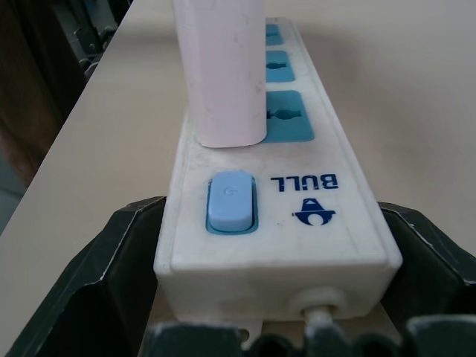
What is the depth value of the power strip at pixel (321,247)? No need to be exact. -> 65 mm
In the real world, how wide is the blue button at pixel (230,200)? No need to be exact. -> 11 mm
